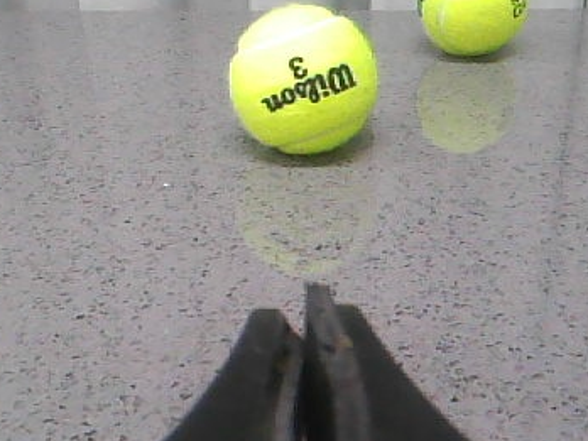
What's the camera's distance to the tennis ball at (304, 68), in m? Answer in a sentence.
From the viewpoint of this photo, the tennis ball at (304, 68) is 0.353 m away.

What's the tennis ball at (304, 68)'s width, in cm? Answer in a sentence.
The span of the tennis ball at (304, 68) from edge to edge is 6.6 cm.

